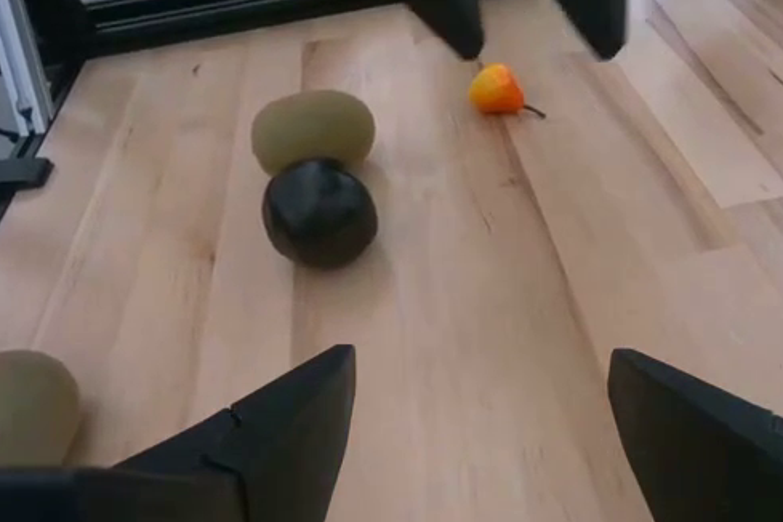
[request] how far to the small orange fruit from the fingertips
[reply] 26.3 centimetres
